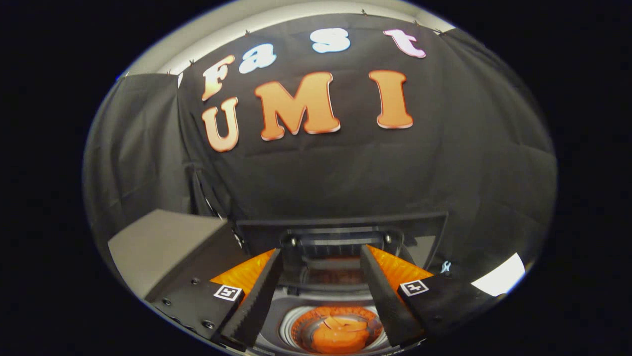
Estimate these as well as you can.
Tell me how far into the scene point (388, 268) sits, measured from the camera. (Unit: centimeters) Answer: 9.5 cm
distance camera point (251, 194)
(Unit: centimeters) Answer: 91.4 cm
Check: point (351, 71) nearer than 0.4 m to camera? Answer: no
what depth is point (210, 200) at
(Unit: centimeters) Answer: 104.9 cm
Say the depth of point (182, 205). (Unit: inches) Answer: 34.3 in
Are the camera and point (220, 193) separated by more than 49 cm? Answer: yes
